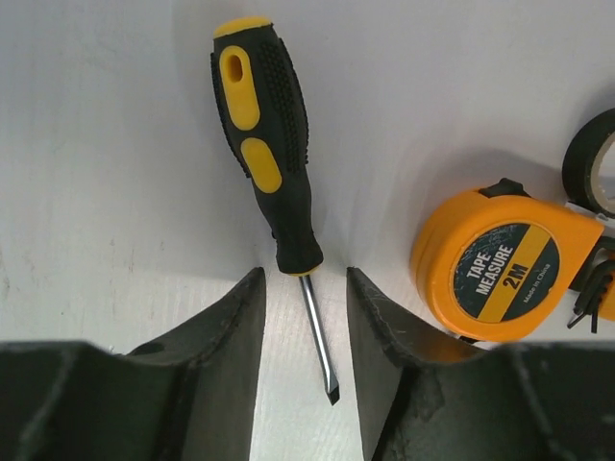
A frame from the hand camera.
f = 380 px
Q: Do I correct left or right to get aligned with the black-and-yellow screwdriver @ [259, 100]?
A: Left.
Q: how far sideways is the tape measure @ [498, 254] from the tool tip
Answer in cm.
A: Right: 7 centimeters.
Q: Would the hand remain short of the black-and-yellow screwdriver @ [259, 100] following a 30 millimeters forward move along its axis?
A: No.
